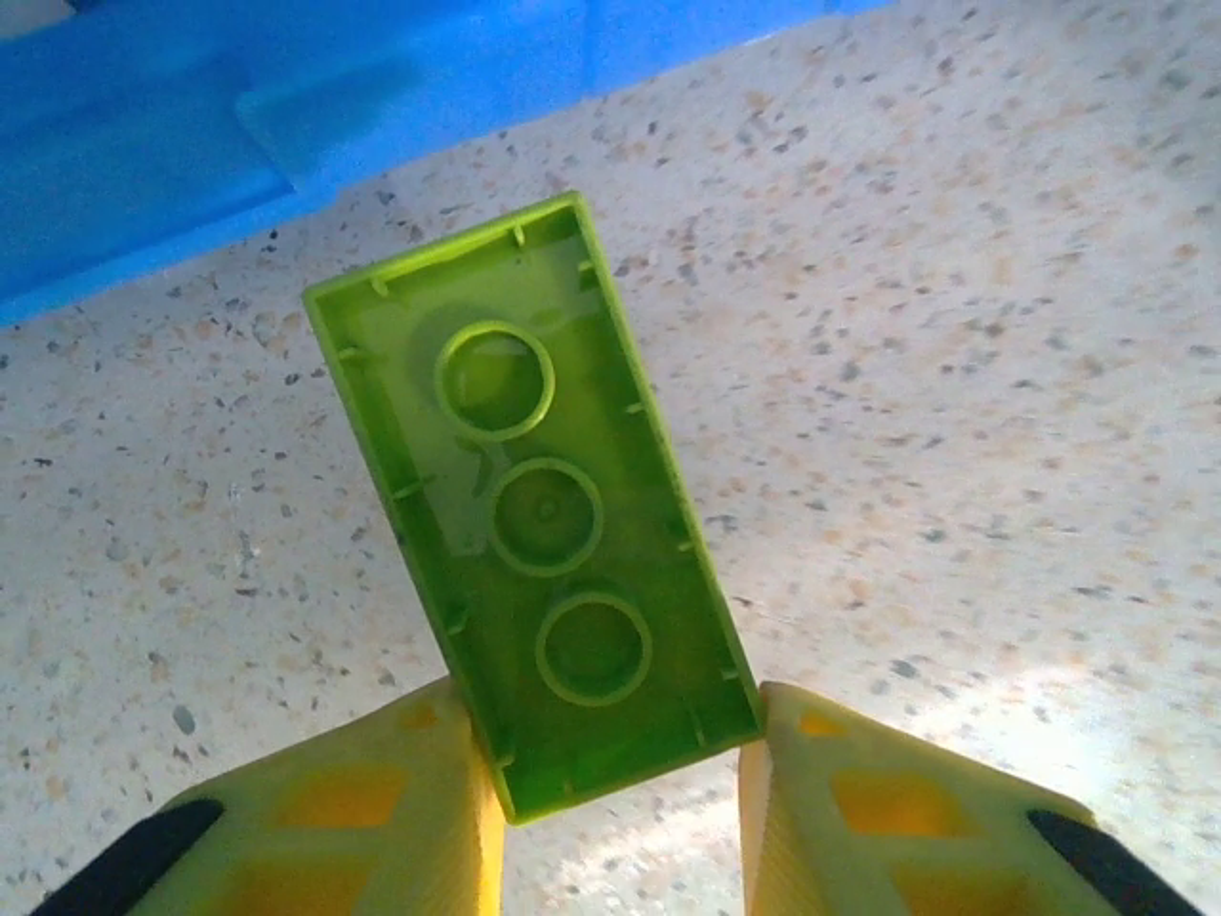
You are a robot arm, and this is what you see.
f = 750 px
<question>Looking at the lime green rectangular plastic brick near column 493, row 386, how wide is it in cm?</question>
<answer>3.1</answer>
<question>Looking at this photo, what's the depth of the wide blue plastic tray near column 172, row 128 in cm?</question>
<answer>8.1</answer>
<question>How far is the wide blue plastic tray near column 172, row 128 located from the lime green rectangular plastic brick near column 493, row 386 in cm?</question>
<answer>4.5</answer>
